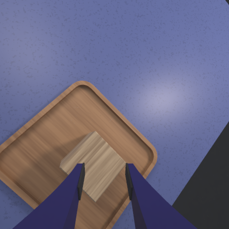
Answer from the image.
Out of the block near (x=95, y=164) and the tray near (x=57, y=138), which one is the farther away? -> That's the tray.
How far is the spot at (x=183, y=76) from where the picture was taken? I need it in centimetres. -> Somewhere near 29 cm.
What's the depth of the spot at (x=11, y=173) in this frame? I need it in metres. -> I'd say 0.17 m.
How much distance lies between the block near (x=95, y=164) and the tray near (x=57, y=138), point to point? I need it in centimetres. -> Straight line: 7 cm.
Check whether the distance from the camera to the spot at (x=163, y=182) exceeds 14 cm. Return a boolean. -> True
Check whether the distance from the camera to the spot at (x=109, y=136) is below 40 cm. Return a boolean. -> True
